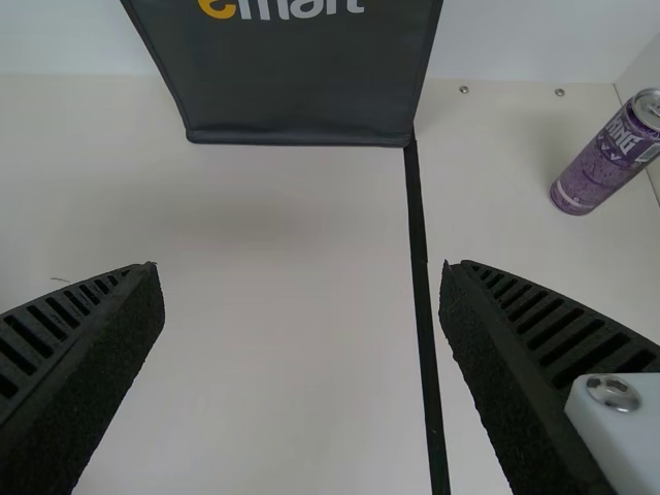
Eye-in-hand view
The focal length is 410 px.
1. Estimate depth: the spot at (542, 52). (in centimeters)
about 55.3 centimeters
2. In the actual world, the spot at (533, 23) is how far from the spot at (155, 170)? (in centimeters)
about 52.4 centimeters
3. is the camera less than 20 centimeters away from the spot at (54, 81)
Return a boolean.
false
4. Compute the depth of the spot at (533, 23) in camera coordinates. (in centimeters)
about 51.7 centimeters
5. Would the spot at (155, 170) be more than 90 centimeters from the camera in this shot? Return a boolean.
false
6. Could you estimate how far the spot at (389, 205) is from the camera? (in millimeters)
about 503 millimeters
